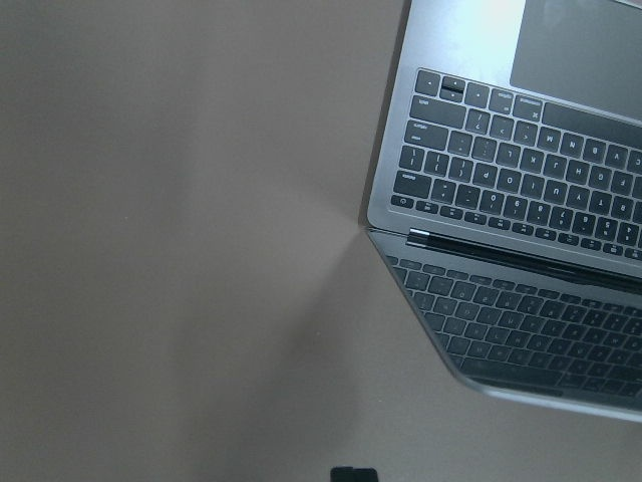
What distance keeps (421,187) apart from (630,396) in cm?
21.2

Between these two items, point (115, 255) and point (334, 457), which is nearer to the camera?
point (115, 255)

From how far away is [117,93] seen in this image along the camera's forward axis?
32.6cm

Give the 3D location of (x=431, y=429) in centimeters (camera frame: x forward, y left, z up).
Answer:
(35.8, -8.5, -14.2)

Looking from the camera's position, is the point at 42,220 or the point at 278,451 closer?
the point at 42,220

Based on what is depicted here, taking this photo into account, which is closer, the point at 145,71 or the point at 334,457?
the point at 145,71

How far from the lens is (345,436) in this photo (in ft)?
1.153

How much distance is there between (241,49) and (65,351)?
0.812ft

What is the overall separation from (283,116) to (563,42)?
0.722ft

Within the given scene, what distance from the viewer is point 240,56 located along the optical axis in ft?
1.097

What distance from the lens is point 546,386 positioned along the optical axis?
0.152 m

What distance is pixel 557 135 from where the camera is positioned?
353 mm

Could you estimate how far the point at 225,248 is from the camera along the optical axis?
337 millimetres

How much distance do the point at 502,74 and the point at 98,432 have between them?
393 mm

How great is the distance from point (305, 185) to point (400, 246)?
8.4cm

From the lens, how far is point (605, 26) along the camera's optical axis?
0.356m

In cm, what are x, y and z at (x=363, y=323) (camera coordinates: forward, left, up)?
(35.0, -3.2, -6.0)

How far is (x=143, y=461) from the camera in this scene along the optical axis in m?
0.336

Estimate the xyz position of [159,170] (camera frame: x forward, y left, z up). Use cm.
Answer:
(33.1, 11.4, 5.2)

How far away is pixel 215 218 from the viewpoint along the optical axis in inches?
13.22

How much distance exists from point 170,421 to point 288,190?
0.616 ft
